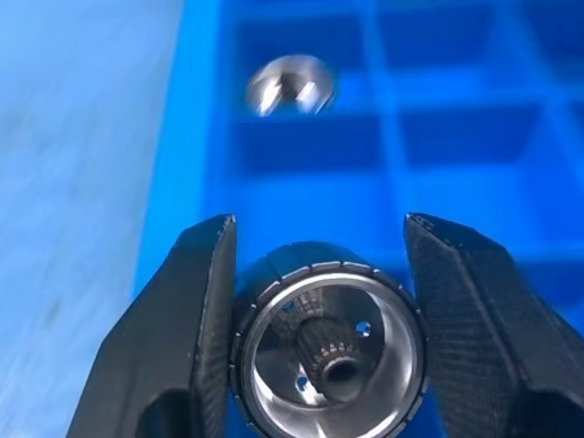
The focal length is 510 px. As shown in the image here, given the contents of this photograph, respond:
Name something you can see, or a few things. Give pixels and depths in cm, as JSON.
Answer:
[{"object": "knurled silver roller", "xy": [328, 366], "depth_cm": 8.9}]

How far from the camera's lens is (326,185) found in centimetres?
16.9

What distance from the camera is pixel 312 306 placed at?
96 mm

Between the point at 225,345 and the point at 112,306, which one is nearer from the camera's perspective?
the point at 225,345

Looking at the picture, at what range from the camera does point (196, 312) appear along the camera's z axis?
7.0cm

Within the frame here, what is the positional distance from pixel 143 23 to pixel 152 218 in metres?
0.172

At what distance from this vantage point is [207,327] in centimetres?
7.1

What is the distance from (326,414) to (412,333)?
0.072 ft

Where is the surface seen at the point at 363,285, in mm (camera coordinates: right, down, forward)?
(13, 12, 93)

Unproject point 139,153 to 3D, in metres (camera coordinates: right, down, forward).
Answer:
(-0.060, -0.026, 0.197)

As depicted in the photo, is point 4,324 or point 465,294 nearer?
point 465,294

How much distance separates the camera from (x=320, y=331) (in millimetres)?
92

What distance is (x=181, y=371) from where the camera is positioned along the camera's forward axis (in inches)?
2.50

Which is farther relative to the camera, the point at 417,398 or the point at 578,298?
the point at 578,298

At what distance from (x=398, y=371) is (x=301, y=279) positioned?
0.025 metres

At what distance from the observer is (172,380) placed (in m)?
0.063

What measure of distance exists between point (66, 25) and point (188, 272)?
23.5 centimetres

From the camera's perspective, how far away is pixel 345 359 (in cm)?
8.9
